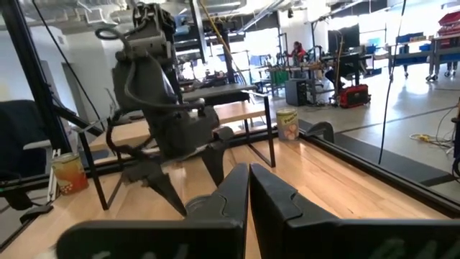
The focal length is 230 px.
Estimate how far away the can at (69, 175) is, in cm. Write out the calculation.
Actual size ~ 10.8 cm
Edges: (63, 154), (75, 192)
Size in pixels = sqrt((75 - 63)**2 + (192 - 154)**2) = 40 px
Distance from the camera = focal length * actual size / size in pixels = 230 * 10.8 / 40 = 62.1 cm
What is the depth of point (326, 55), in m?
4.433
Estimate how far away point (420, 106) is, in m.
3.720
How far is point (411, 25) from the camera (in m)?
4.790
